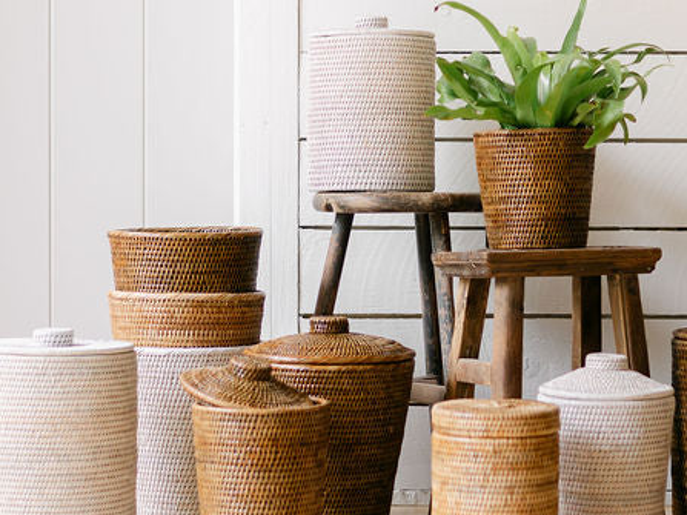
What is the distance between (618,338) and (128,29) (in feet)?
3.64

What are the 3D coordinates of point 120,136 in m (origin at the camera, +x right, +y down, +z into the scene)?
(-0.42, -0.23, 2.73)

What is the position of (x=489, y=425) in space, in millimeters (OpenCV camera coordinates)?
(194, 222, 1891)

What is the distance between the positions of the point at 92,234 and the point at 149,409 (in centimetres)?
54

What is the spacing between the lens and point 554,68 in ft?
7.27

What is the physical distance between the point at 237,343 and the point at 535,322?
58 cm

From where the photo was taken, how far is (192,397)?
2062 mm

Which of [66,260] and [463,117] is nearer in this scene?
[463,117]

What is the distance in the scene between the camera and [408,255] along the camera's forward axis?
8.60ft

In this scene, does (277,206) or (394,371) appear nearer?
(394,371)

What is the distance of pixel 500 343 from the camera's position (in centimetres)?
219

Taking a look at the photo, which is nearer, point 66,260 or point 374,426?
point 374,426

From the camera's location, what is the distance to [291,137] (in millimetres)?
2619

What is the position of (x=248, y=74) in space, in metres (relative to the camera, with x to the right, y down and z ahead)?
(-0.17, -0.33, 2.62)

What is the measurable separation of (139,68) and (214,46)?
0.15m

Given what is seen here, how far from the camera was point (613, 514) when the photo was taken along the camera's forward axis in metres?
2.03

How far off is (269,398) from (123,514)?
0.30 metres

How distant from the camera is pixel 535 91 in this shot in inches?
87.6

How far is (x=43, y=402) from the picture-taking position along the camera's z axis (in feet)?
6.66

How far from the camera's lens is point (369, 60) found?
7.82 feet

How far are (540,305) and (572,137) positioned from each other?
1.55 feet
